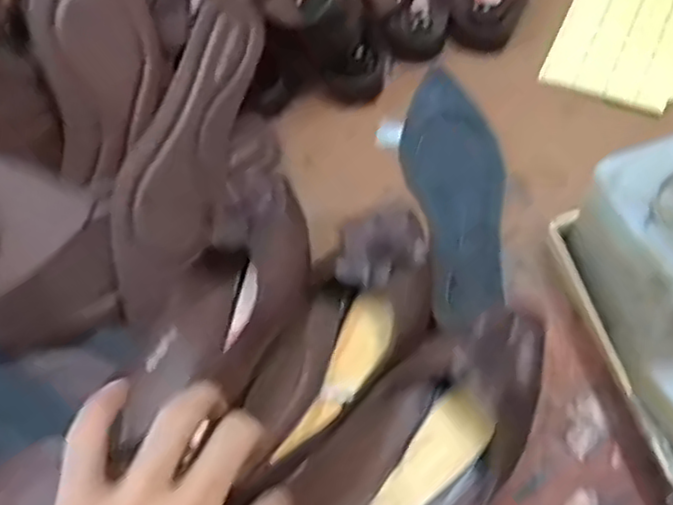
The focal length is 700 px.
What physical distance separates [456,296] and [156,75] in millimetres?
273

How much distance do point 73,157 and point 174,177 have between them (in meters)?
0.066

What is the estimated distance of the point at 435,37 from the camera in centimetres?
63.3

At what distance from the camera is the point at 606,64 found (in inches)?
23.84

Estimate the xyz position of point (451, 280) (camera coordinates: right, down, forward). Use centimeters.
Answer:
(8.9, 2.0, 50.6)

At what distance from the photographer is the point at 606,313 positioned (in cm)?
46.3

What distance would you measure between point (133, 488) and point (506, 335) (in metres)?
0.239

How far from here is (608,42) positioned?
0.618m

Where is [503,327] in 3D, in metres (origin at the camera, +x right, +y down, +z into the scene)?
(0.111, 0.048, 0.438)

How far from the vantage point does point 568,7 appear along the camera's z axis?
650 millimetres

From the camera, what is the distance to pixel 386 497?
42.5cm

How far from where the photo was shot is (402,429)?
438 millimetres

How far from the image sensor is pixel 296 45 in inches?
23.99

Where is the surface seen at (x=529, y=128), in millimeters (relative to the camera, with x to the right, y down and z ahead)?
(173, -109, 591)

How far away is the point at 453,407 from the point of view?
17.40 inches

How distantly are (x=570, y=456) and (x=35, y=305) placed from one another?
37.7 cm
